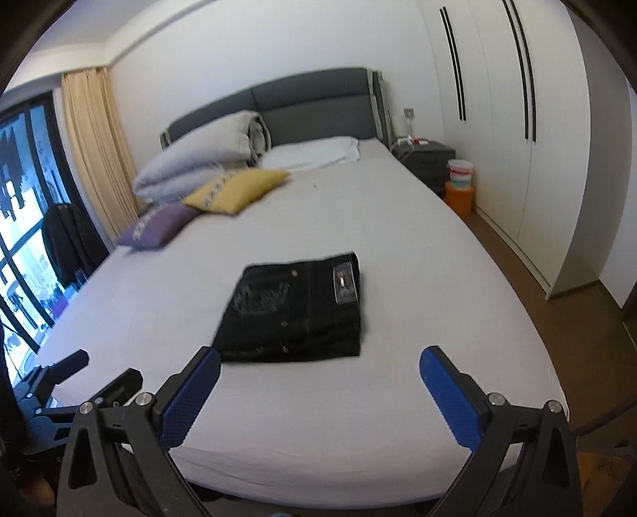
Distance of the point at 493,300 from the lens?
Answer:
17.0 inches
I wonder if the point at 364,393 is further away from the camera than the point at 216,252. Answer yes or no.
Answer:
no
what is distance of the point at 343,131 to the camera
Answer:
71.3 inches
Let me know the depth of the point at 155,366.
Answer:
17.7 inches
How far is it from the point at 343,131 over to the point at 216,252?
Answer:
64.5 inches
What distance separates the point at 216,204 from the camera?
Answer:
43.2 inches
